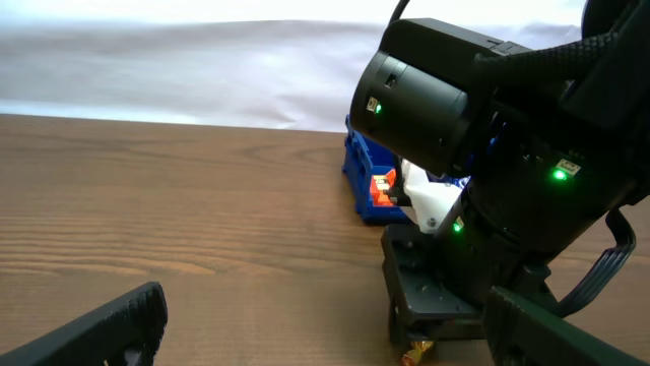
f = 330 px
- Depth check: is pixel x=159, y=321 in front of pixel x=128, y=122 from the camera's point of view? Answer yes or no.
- yes
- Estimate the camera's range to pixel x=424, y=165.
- 6.4 inches or so.
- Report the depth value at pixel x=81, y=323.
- About 2.8 inches from the camera.
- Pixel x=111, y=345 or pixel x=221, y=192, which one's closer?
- Pixel x=111, y=345.
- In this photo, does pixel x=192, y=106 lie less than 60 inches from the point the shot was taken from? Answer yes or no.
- yes
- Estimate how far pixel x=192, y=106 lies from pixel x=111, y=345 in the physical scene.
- Roughly 21.8 inches in a straight line.
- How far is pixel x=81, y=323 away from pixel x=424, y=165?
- It's about 5.7 inches.
